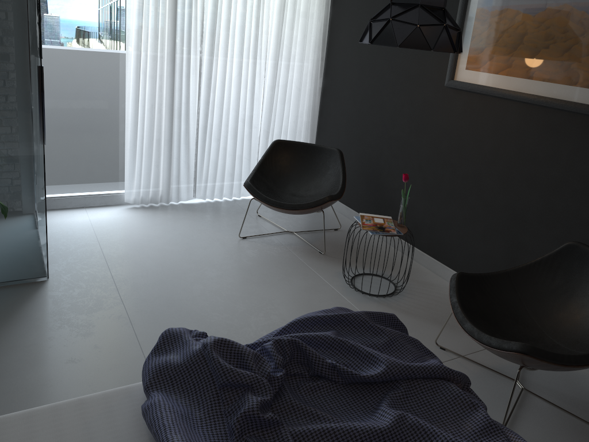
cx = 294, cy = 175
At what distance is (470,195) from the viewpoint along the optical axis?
3.40 metres

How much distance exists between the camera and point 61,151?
4.09m

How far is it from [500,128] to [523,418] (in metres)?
1.66

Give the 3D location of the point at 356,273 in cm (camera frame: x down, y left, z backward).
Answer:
(69, -44, -360)

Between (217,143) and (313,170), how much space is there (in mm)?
917

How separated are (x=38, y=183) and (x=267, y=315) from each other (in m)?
1.51

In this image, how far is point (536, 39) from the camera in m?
2.92

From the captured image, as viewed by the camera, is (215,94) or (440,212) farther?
(215,94)

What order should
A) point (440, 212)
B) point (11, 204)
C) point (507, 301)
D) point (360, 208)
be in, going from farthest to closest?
point (360, 208) → point (440, 212) → point (11, 204) → point (507, 301)

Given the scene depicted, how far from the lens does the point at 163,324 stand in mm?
2756

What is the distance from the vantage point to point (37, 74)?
274 cm

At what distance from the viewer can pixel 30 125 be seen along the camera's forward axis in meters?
2.79

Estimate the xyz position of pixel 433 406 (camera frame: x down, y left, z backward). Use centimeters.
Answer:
(70, -42, -154)

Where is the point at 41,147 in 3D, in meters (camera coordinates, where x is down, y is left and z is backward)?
(-0.16, 1.42, -2.85)

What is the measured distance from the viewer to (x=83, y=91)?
13.3ft

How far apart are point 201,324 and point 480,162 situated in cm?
202

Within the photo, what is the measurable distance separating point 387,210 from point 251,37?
75.6 inches

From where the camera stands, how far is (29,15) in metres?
2.64

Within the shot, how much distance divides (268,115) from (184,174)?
94 cm

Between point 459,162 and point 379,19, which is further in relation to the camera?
point 459,162

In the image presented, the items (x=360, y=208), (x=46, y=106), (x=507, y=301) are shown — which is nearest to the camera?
(x=507, y=301)

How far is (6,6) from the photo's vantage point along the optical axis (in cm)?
258

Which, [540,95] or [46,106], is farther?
[46,106]
